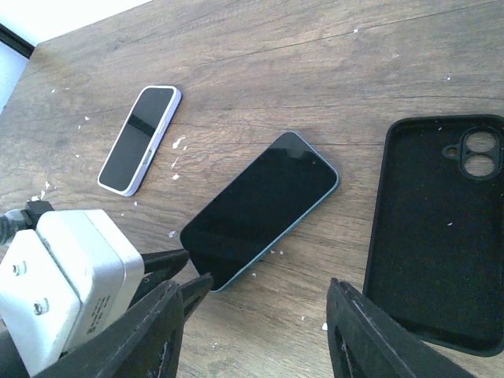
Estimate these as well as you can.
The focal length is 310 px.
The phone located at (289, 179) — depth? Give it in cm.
26.6 centimeters, roughly.
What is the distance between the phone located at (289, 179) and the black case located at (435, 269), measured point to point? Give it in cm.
12.6 centimeters
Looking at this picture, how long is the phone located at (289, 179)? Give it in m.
Roughly 0.150 meters.
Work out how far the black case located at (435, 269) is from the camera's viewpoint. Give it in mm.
Somewhere near 194 millimeters.
